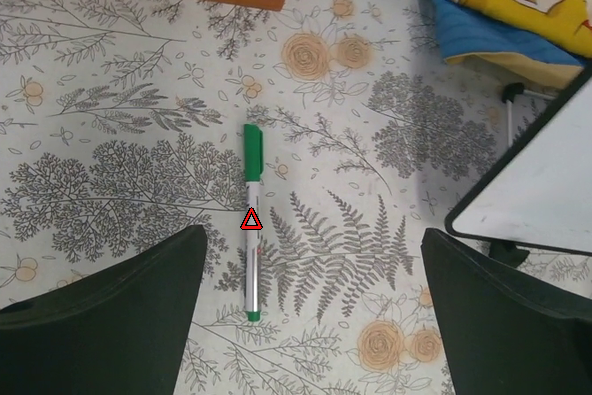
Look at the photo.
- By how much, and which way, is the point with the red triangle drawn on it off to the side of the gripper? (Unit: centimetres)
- Left 4.8 centimetres
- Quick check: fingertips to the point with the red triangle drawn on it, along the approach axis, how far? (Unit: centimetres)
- 7.6 centimetres
